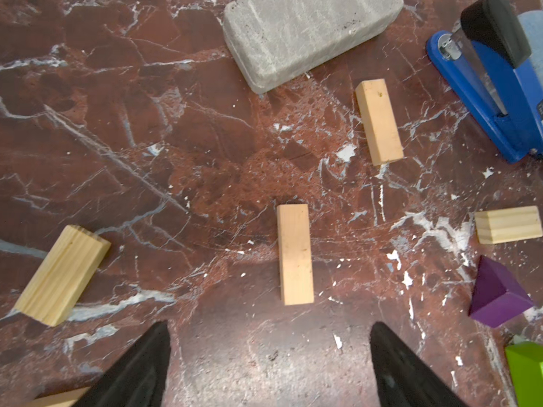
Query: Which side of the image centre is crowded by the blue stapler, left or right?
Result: right
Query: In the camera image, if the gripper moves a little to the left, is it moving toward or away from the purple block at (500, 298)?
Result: away from
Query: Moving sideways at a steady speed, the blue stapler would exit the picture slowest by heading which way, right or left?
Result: left
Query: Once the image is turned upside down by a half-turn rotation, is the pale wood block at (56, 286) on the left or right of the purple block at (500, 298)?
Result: right
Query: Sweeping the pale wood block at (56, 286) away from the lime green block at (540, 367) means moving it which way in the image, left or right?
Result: left
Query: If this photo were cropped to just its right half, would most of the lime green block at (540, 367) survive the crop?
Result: yes
